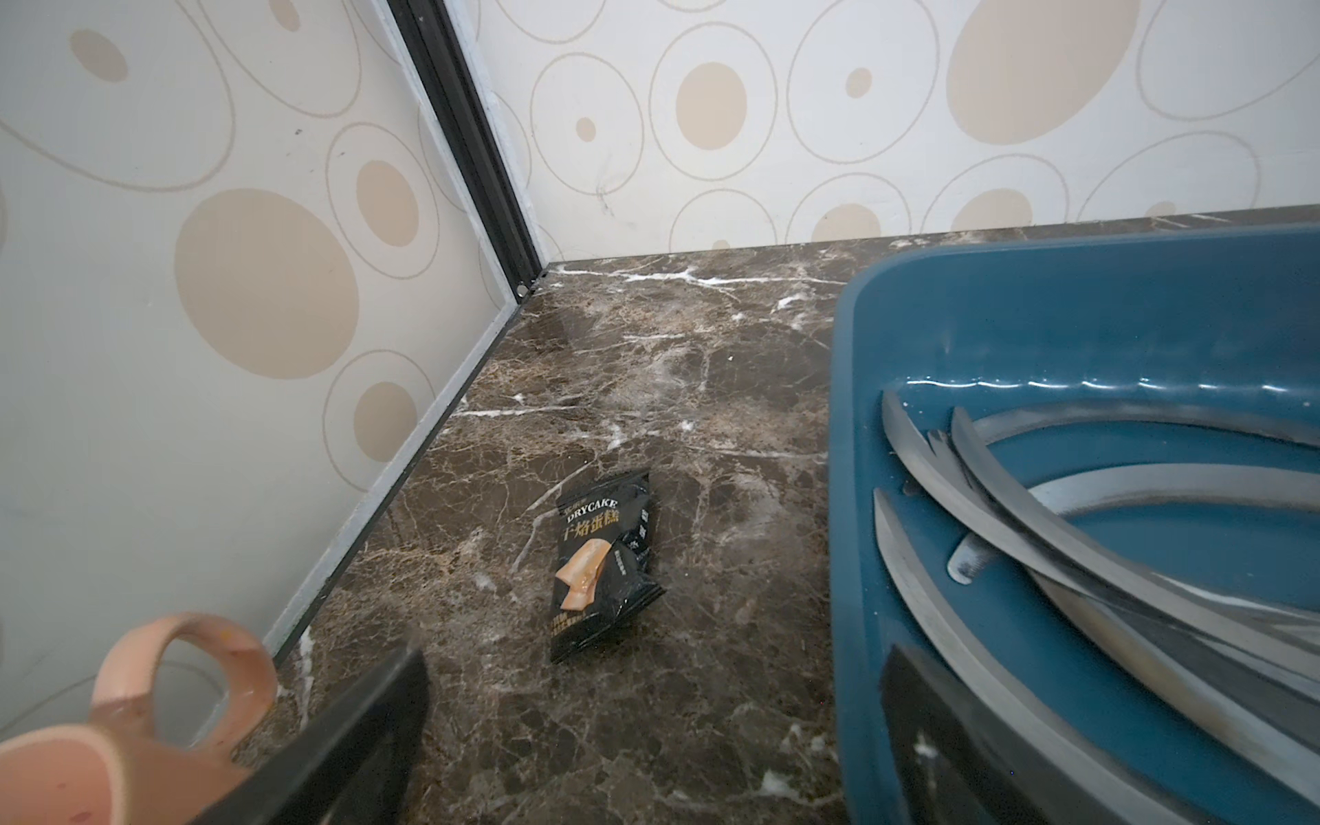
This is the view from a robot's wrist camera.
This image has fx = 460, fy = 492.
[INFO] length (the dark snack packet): 7.1cm
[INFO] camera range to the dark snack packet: 18.8cm
